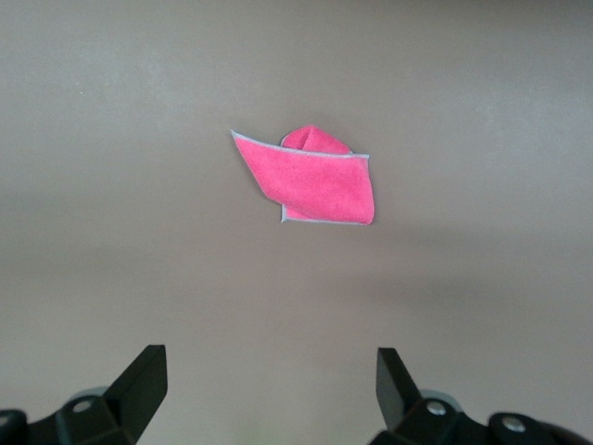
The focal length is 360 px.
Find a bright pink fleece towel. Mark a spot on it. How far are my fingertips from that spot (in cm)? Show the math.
Where the fingertips would meet: at (275, 354), depth ≈ 16.4 cm
Bright pink fleece towel: at (320, 181), depth ≈ 51.1 cm
Ahead = object depth - fingertip depth = 51.1 - 16.4 = 34.7 cm
Right of the fingertips ≈ 4.1 cm
Down from the fingertips ≈ -12.0 cm
Total distance = sqrt(ahead^2 + right^2 + down^2) = sqrt(34.7^2 + 4.1^2 + (-12.0)^2) = 36.9 cm
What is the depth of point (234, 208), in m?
0.55
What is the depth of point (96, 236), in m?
0.56
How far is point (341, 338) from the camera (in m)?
0.59
